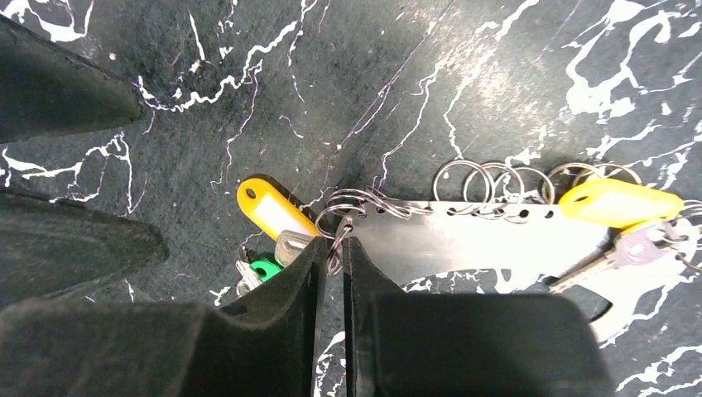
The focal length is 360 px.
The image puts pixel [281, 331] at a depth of 7 cm.
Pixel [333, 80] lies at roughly 15 cm from the camera.
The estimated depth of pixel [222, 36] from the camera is 15 cm.
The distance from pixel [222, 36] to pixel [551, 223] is 16 cm.
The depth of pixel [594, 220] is 14 cm.
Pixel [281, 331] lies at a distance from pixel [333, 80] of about 11 cm.
